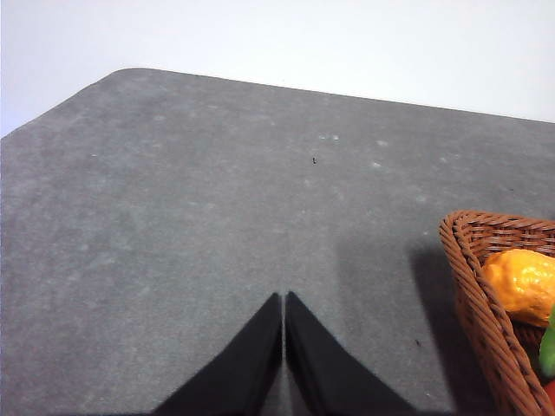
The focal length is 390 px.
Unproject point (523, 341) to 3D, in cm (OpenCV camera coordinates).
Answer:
(15.6, 9.0, 26.3)

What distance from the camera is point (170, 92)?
627mm

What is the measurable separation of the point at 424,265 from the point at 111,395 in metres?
0.253

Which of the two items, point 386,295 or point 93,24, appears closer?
point 386,295

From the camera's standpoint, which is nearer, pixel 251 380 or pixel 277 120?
pixel 251 380

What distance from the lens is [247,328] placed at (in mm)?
101

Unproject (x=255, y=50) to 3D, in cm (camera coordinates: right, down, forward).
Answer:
(-5.8, -27.2, 68.5)

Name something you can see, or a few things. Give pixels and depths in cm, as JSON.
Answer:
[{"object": "dark woven basket", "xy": [486, 302], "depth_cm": 21.3}, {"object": "yellow corn cob", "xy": [519, 282], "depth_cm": 25.0}]

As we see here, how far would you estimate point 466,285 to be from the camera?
0.231 m

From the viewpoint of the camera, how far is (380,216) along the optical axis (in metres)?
0.398

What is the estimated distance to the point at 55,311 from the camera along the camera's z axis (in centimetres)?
25.5

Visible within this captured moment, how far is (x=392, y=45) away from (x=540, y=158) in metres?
0.294

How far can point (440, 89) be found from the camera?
0.709 meters

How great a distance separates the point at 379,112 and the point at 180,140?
1.146ft

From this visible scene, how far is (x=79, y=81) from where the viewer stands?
732 mm

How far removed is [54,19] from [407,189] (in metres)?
0.656

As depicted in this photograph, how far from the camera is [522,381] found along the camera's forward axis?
0.174m

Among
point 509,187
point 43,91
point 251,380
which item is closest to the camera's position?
point 251,380
